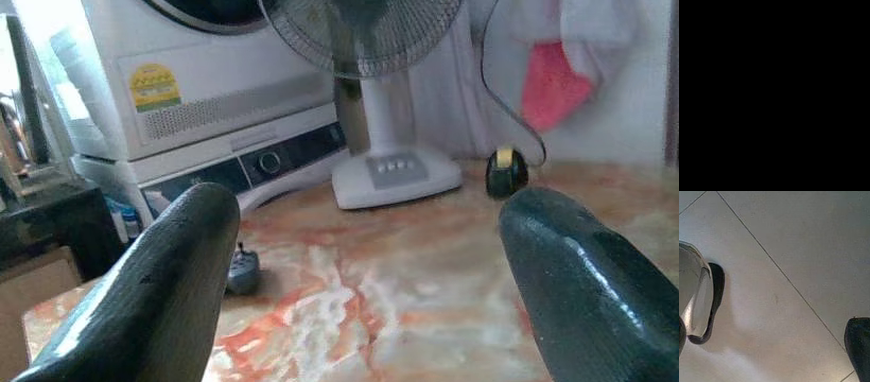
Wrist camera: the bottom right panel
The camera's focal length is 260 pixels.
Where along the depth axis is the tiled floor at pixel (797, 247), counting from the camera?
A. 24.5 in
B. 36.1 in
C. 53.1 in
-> A. 24.5 in
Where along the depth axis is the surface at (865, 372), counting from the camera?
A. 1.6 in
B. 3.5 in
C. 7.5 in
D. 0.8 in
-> B. 3.5 in
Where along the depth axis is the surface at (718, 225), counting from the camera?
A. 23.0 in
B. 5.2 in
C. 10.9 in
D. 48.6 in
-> A. 23.0 in
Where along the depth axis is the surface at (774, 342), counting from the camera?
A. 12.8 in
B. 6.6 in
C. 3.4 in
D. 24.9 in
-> D. 24.9 in
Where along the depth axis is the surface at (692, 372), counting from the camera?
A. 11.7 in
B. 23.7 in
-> B. 23.7 in
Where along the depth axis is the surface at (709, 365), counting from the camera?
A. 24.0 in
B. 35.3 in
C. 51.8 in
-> A. 24.0 in
